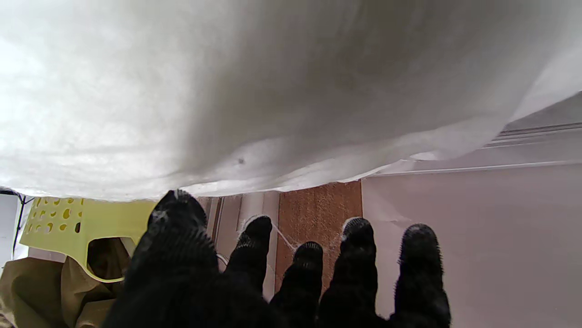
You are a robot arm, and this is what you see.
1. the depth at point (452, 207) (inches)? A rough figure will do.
15 in
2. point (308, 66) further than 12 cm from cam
no
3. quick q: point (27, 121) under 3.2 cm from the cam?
no
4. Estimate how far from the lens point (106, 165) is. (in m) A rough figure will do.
0.09 m
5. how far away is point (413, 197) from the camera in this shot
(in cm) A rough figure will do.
39 cm
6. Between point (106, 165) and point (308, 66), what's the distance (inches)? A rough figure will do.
3 in
